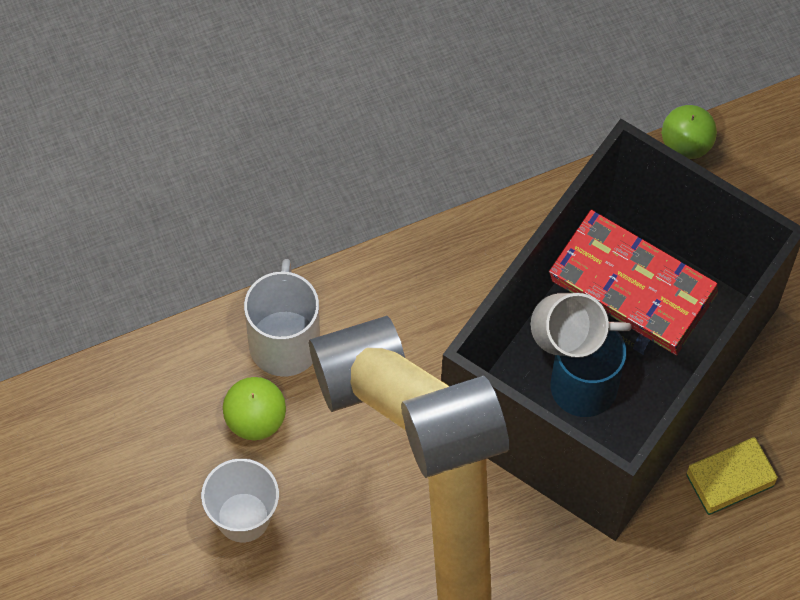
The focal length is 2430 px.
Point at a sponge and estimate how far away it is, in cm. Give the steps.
Pixel: (731, 476)
Opposite edges: (695, 491), (767, 460)
Size in the image = √((767 - 695)² + (491 - 460)²) = 78 px
Physical size ≈ 9.6 cm
Depth = focal length × physical size / size in the image = 2430 × 9.6 / 78 = 299.1 cm
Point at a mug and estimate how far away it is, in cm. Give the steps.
Pixel: (571, 324)
Opposite edges: (531, 325), (630, 325)
Size in the image = 630 - 531 = 99 px
Physical size ≈ 11.7 cm
Depth = focal length × physical size / size in the image = 2430 × 11.7 / 99 = 287.2 cm
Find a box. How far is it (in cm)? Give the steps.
Pixel: (634, 282)
Opposite edges: (569, 243), (699, 320)
Size in the image = √((699 - 569)² + (320 - 243)²) = 151 px
Physical size ≈ 18.2 cm
Depth = focal length × physical size / size in the image = 2430 × 18.2 / 151 = 292.9 cm
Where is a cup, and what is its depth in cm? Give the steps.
Pixel: (240, 498)
Opposite edges: (213, 469), (268, 524)
Size in the image = √((268 - 213)² + (524 - 469)²) = 78 px
Physical size ≈ 9.7 cm
Depth = focal length × physical size / size in the image = 2430 × 9.7 / 78 = 302.2 cm
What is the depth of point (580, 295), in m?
2.835
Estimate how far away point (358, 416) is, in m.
3.000
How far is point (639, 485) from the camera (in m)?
2.833
